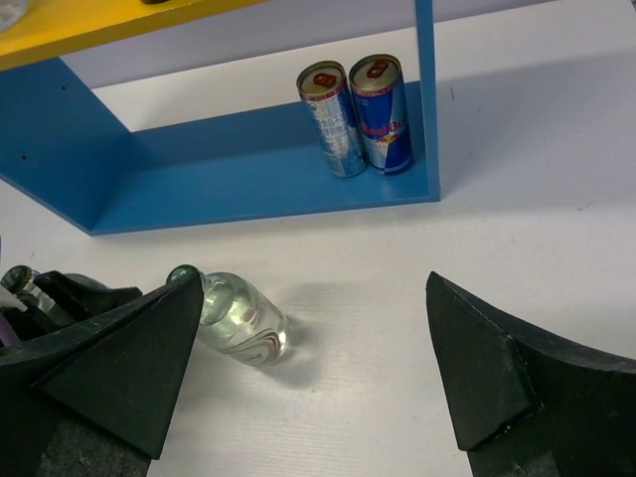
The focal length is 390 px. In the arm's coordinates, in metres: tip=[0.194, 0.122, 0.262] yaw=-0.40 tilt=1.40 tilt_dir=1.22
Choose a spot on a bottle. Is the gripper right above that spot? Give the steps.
Bottle: at (241, 325)
Going straight down, the gripper lands at: (397, 389)
Error right in the picture ≈ -0.113 m
Error up in the picture ≈ 0.038 m
Picture right, in the arm's axes = (cos(yaw), sin(yaw)) = (cos(-0.40), sin(-0.40)) = (0.921, -0.389)
Picture up, in the arm's axes = (-sin(yaw), cos(yaw)) = (0.389, 0.921)
Move = error right × picture right + error up × picture up = -0.113 × (0.921, -0.389) + 0.038 × (0.389, 0.921) = (-0.089, 0.079) m
Goal = tip + move = (0.194, 0.122) + (-0.089, 0.079) = (0.105, 0.201) m
Length of the move = √((-0.089)² + 0.079²) = 0.119 m
Lined up (within 0.02 m)? 0.119 ≥ 0.02, so no
